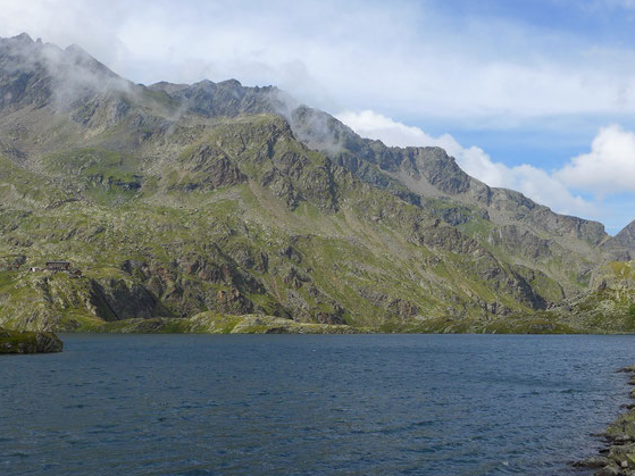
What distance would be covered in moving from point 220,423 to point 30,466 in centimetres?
2015

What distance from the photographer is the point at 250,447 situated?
49.6 meters

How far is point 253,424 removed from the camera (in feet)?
196

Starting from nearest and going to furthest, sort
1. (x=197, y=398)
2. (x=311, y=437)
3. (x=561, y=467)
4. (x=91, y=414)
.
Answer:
1. (x=561, y=467)
2. (x=311, y=437)
3. (x=91, y=414)
4. (x=197, y=398)

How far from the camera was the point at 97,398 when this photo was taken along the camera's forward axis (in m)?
78.7

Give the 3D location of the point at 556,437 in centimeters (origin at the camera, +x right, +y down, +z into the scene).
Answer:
(2235, 1872, 5296)

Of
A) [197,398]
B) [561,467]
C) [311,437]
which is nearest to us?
[561,467]

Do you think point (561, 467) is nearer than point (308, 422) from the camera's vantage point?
Yes

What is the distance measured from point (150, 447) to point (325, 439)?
15.0m

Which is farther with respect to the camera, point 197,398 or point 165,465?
point 197,398

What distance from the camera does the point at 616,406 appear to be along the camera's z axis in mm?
70597

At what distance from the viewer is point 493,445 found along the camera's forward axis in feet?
164

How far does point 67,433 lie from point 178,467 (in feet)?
59.0

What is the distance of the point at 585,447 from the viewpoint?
4900 cm

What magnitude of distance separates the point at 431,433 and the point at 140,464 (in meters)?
26.5

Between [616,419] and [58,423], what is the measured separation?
190ft

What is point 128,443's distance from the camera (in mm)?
50813

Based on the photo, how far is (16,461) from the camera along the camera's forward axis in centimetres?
4518

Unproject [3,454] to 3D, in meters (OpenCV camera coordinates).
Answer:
(-24.51, 17.05, 47.32)

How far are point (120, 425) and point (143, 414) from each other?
271 inches

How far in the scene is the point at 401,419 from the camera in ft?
205

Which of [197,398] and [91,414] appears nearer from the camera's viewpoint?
[91,414]

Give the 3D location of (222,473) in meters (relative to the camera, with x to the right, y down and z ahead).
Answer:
(-6.67, 16.64, 41.61)
